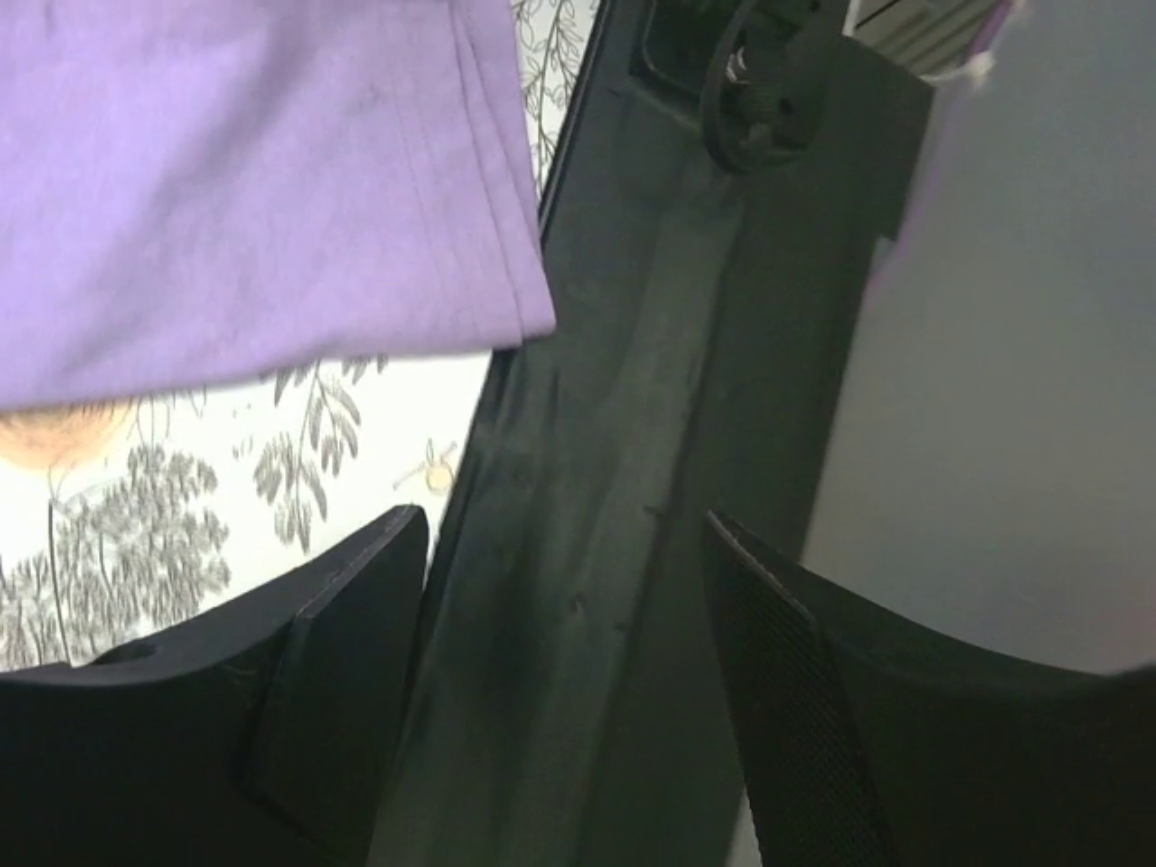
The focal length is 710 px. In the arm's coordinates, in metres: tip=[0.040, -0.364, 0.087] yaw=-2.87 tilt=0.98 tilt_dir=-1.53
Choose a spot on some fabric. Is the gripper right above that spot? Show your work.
Fabric: pixel (250, 188)
Where the gripper would land: (487, 513)
Offset right in the image: about -0.069 m
Offset up in the image: about 0.091 m
Image right, in the arm's axes = (cos(yaw), sin(yaw)) = (cos(-2.87), sin(-2.87)) = (-0.963, -0.268)
Image up, in the arm's axes = (-sin(yaw), cos(yaw)) = (0.268, -0.963)
Move = offset right * image right + offset up * image up = -0.069 * (-0.963, -0.268) + 0.091 * (0.268, -0.963) = (0.091, -0.069) m
New position = tip + move = (0.040, -0.364) + (0.091, -0.069) = (0.131, -0.433) m
Distance to move = sqrt(0.091^2 + (-0.069)^2) = 0.114 m
Lined up (within 0.02 m)? 0.114 >= 0.02, so no
